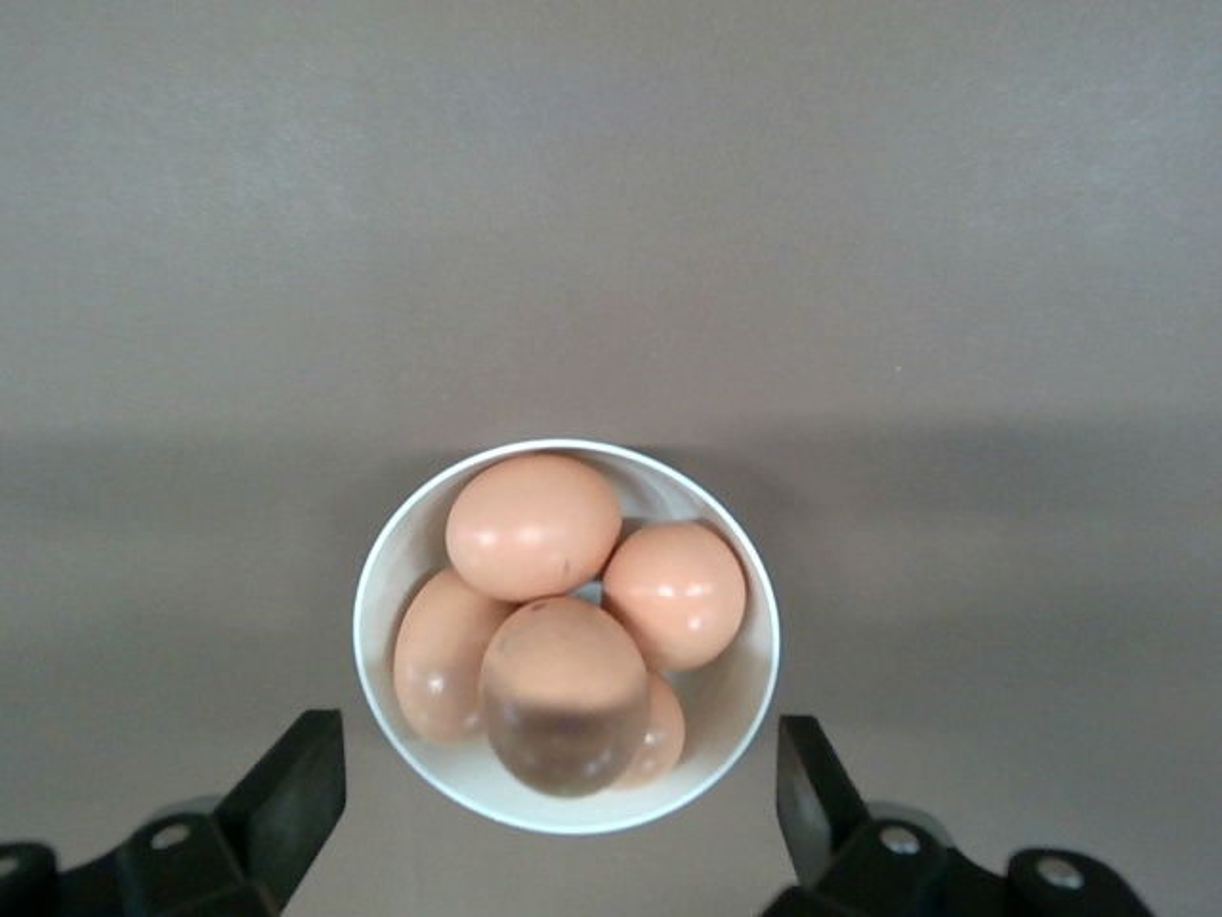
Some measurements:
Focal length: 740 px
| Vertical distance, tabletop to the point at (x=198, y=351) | 0.0 in. |
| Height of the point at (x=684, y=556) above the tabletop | 1.7 in. |
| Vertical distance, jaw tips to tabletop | 3.5 in. |
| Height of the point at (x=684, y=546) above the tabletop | 1.7 in. |
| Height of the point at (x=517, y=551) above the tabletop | 2.0 in. |
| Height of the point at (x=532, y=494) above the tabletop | 1.8 in. |
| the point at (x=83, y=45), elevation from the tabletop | 0.0 in. |
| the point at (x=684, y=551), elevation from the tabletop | 1.7 in. |
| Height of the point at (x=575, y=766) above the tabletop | 3.1 in. |
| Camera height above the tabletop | 9.3 in. |
